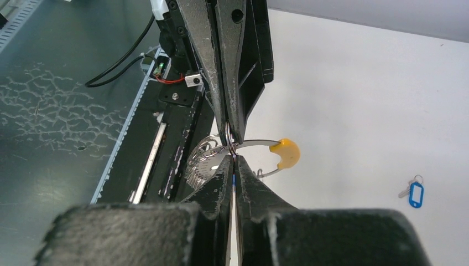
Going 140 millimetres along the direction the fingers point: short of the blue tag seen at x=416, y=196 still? no
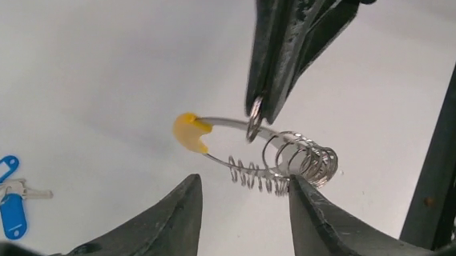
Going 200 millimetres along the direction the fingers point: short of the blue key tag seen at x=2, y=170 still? no
